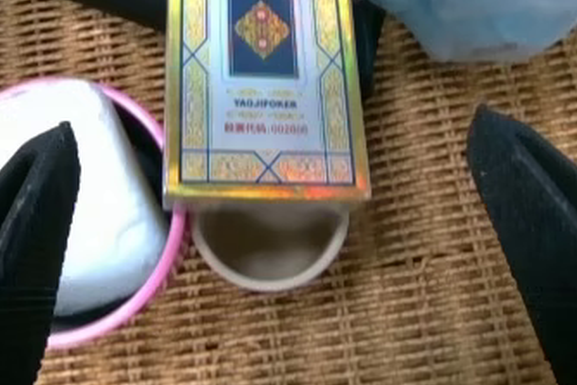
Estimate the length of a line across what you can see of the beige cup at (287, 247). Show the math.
Physical size ≈ 4.9 cm
Edges: (197, 246), (339, 249)
Size in pixels = √((339 − 197)² + (249 − 246)²) = 142 px
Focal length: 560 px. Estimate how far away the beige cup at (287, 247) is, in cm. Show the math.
Distance = focal length × physical size / size in pixels = 560 × 4.9 / 142 = 19.3 cm
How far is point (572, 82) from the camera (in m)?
0.240
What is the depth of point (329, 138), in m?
0.166
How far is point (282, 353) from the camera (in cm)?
22.3
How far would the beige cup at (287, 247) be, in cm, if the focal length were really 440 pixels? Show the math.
Distance = focal length × physical size / size in pixels = 440 × 4.9 / 142 = 15.2 cm
